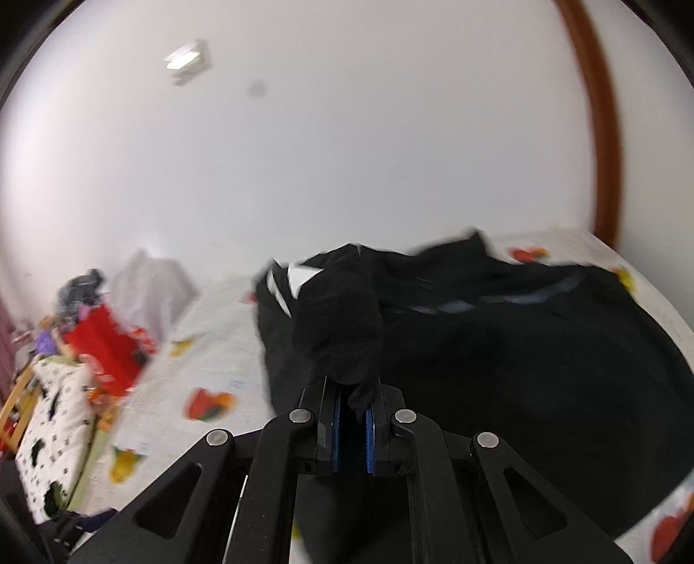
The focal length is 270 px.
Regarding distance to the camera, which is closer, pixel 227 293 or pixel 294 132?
pixel 294 132

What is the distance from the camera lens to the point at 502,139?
0.370 m

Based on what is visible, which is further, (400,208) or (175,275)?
(175,275)

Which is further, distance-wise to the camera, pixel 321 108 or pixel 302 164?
pixel 302 164

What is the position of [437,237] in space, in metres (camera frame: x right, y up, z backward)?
(0.167, 0.111, -0.495)

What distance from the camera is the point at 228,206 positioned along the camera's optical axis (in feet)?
1.605

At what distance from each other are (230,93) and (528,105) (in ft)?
1.828

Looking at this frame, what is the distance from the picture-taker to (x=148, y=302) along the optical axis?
0.517m

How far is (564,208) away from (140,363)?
44.75 inches

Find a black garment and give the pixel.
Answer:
(498, 360)

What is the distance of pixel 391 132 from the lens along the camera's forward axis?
39.4cm

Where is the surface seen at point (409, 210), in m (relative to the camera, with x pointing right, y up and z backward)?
(0.107, 0.156, -0.471)

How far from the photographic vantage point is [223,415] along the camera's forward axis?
0.263m

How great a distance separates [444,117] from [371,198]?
20.4 centimetres

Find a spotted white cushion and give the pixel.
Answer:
(52, 434)

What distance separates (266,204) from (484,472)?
526mm

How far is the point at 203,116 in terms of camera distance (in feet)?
1.244

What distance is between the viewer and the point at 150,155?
16.44 inches

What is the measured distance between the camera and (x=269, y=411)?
0.843ft
